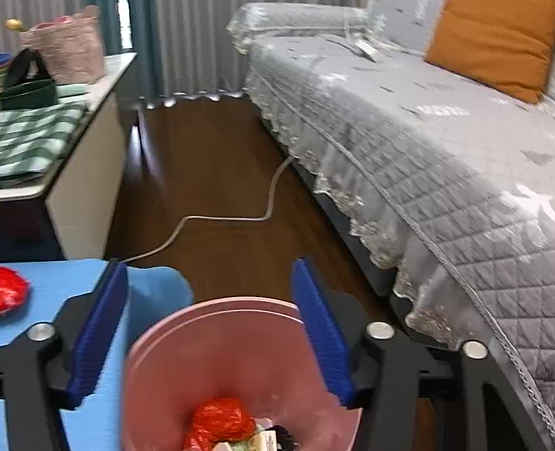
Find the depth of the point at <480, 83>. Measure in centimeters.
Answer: Depth: 85.1 centimeters.
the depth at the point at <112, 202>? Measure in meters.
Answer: It's 0.710 meters away.
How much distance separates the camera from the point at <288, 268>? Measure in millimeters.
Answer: Somewhere near 842 millimeters.
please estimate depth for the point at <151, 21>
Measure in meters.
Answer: Depth: 1.691 meters.
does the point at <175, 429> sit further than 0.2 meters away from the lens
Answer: yes
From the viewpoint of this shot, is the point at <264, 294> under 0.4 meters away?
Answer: no
